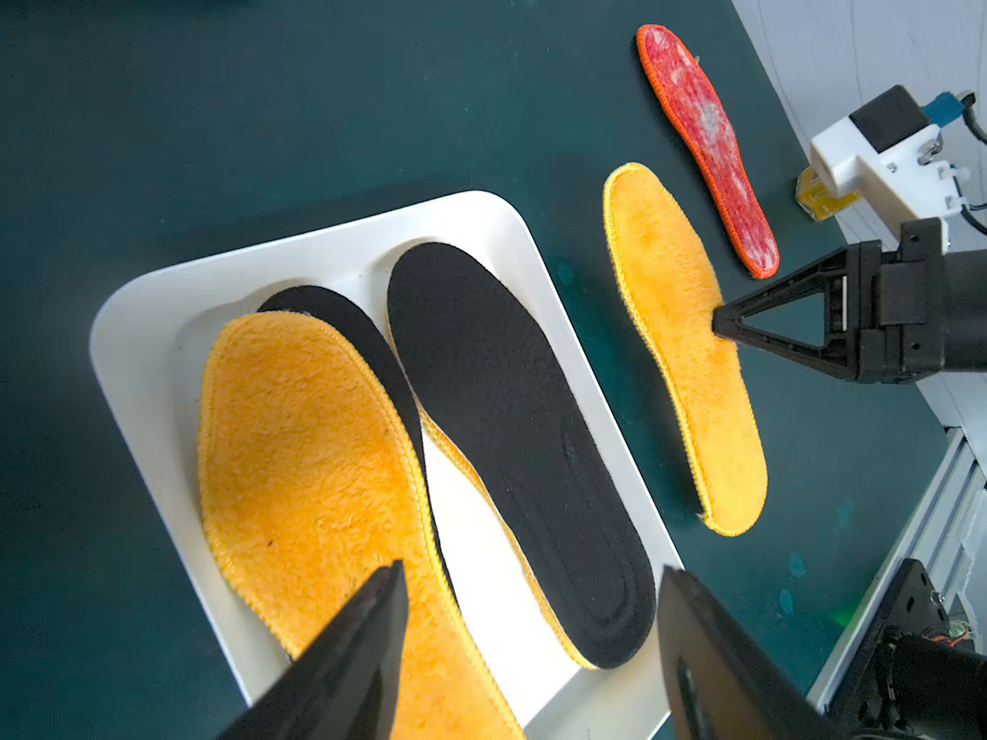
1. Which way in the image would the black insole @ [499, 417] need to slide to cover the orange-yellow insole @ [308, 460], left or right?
Left
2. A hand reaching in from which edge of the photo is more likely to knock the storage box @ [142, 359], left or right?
Left
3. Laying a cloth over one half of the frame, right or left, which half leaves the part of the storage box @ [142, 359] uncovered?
Right
